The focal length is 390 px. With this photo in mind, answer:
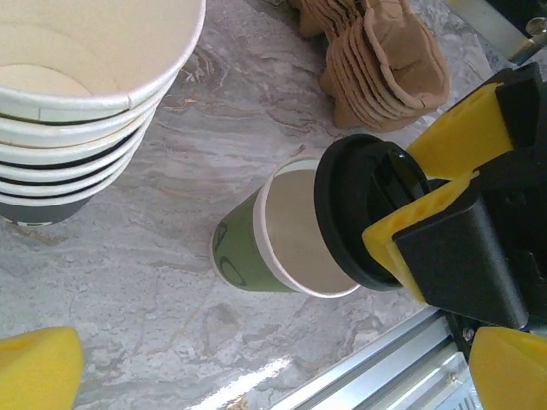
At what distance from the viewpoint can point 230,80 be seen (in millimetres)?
367

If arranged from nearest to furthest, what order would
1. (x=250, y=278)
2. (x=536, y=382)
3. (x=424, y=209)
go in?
1. (x=536, y=382)
2. (x=424, y=209)
3. (x=250, y=278)

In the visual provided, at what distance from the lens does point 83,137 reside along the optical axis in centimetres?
11.3

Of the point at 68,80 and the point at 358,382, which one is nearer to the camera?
the point at 68,80

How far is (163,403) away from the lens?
0.266 metres

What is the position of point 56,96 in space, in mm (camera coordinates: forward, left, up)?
(85, 48, 24)

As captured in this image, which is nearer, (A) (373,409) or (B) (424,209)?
(B) (424,209)

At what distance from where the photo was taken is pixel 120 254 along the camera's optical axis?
0.276 m

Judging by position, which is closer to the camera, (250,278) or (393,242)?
(393,242)

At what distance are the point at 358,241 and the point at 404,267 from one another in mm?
39

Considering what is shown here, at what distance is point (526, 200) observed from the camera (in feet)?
0.394

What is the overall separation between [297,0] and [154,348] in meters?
0.364

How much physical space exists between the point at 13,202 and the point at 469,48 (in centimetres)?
69.3

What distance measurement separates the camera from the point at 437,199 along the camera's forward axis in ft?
0.490

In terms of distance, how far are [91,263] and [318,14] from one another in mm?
306

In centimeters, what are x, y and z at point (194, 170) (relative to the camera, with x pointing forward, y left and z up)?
(32.3, 6.6, 2.9)

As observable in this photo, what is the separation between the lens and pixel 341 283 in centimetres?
22.5

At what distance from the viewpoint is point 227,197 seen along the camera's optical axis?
33.3 cm

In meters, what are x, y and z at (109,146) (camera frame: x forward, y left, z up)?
(0.139, 0.059, 0.021)

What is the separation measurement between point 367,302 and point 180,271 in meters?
0.190

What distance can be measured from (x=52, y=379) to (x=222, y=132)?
28.3cm

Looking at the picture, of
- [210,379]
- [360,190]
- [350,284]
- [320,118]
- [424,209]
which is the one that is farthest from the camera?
[320,118]

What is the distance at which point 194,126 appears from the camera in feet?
1.094
